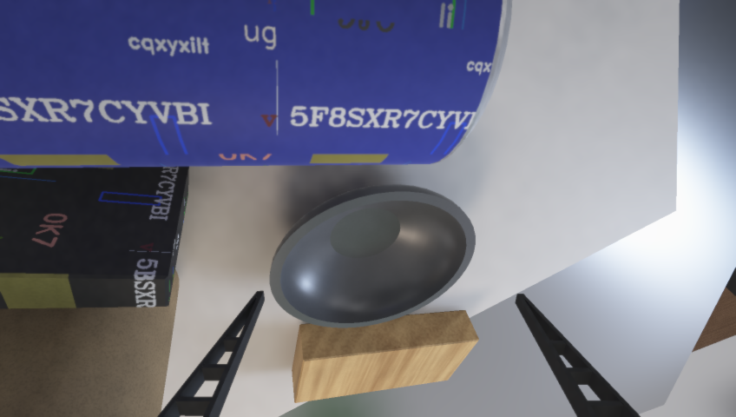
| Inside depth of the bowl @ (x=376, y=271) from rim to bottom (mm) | 24 millimetres |
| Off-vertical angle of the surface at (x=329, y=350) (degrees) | 0 degrees |
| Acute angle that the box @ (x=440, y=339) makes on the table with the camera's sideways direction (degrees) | 12 degrees |
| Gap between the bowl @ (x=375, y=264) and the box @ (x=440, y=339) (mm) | 35 millimetres |
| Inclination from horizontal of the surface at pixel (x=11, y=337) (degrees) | 89 degrees |
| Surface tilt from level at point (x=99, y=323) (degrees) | 90 degrees |
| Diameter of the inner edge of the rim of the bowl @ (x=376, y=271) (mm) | 90 millimetres |
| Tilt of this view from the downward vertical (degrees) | 45 degrees |
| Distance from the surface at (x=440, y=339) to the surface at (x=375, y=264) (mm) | 87 millimetres |
